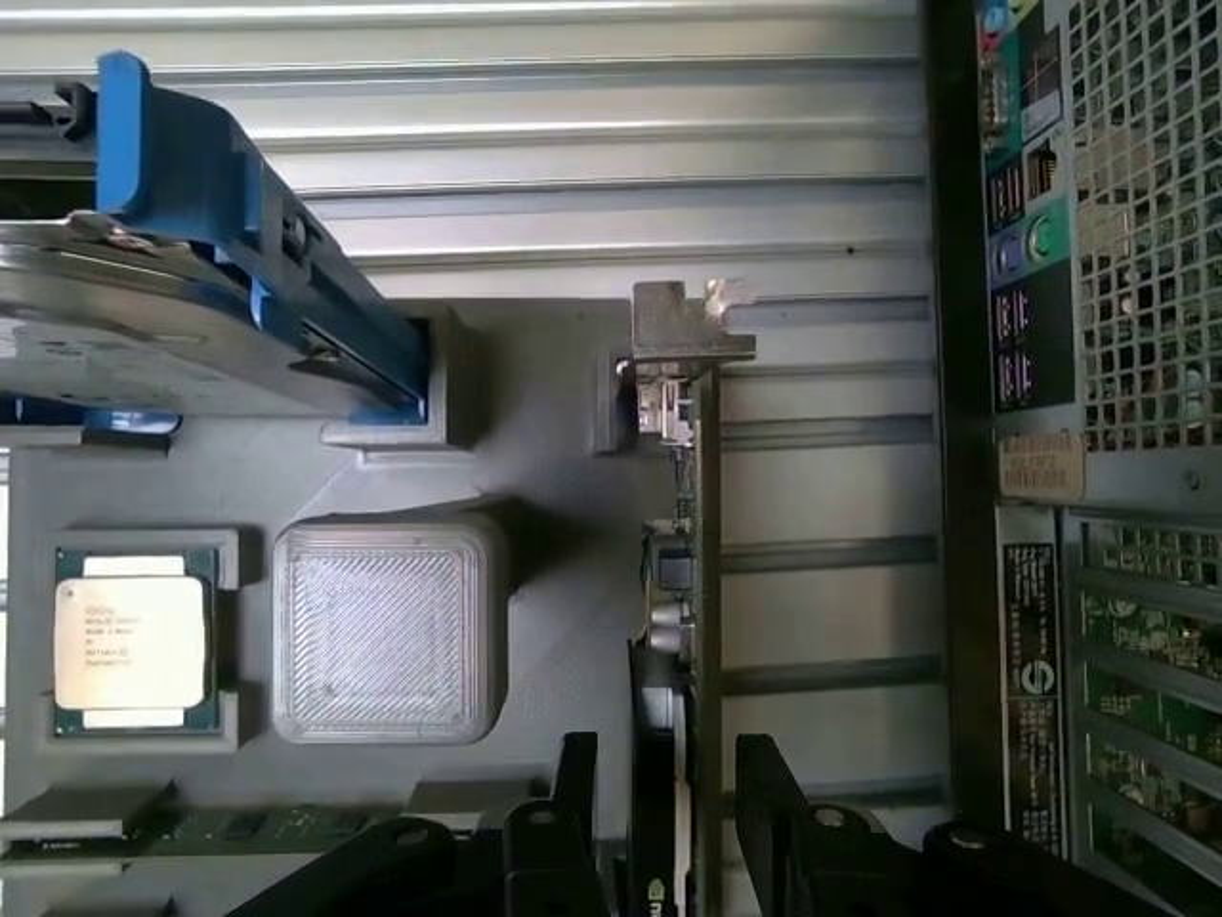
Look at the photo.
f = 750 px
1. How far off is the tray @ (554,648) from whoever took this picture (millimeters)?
235 millimeters
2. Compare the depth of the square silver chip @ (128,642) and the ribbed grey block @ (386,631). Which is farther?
the square silver chip
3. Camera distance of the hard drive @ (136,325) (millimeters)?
114 millimeters
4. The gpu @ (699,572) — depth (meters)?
0.16 meters
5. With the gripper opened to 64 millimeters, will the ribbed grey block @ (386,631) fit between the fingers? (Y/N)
Y
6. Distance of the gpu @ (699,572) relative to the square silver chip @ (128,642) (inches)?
7 inches
